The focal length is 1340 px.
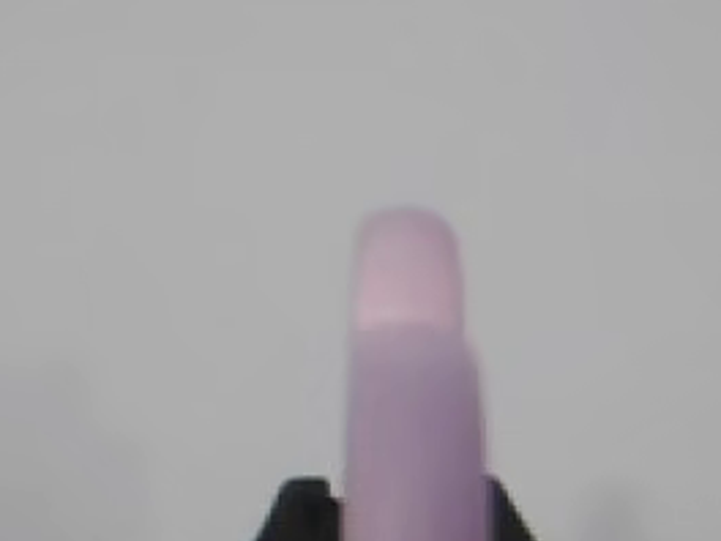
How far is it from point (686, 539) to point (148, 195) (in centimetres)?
21.8

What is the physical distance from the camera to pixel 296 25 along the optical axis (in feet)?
1.706

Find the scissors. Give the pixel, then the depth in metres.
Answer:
(413, 534), 0.084 metres

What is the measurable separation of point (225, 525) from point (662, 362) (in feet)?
0.405

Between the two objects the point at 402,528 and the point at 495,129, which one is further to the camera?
the point at 495,129

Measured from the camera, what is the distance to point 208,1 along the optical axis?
1.788 ft

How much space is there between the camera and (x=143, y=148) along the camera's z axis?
1.548 ft

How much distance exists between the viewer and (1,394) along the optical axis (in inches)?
15.30

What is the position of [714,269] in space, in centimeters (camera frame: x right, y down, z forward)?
(10.2, 0.0, 38.4)

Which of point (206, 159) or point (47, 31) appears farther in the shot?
point (47, 31)

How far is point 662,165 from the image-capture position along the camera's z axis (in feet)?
1.387

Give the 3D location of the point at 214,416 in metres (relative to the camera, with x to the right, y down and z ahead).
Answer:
(-0.040, 0.040, 0.368)

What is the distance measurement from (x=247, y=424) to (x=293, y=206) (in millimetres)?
93

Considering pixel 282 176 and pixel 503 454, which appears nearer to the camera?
pixel 503 454

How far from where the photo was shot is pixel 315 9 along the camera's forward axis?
0.527 m

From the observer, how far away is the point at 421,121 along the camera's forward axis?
18.08 inches

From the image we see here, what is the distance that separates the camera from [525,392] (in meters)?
0.358

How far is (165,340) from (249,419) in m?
0.044
